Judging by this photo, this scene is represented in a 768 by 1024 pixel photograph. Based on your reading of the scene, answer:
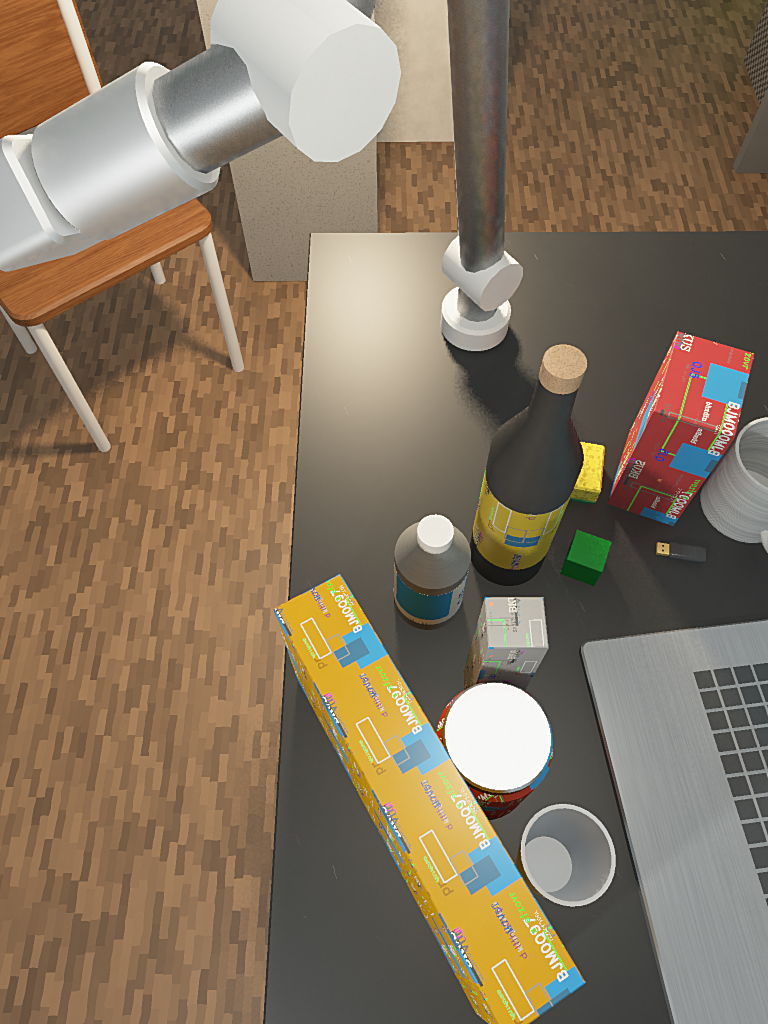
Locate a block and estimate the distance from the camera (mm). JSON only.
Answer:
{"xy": [586, 558], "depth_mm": 760}

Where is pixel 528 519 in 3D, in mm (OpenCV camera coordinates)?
(121, 6, 661)

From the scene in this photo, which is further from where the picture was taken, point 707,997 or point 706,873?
point 706,873

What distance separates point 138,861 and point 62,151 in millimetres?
1361

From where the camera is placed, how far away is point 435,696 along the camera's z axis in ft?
2.402

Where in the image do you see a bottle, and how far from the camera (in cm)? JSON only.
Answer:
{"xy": [530, 475], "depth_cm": 61.3}

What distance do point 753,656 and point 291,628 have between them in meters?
0.448

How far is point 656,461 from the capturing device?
0.739 m

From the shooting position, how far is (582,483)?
0.808 m

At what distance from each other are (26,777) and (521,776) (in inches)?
49.61

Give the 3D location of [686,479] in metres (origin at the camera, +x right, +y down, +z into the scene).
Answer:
(0.286, -0.031, 0.744)

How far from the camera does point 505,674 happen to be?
619 millimetres

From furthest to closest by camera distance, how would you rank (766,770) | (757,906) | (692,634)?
1. (692,634)
2. (766,770)
3. (757,906)

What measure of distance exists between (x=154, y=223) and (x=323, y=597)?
1.246 meters

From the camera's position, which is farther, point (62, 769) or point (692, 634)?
point (62, 769)

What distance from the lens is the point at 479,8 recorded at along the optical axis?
0.573 meters

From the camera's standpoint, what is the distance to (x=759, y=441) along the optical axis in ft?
2.618

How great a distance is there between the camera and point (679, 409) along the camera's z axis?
0.683m

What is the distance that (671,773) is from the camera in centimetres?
68.7
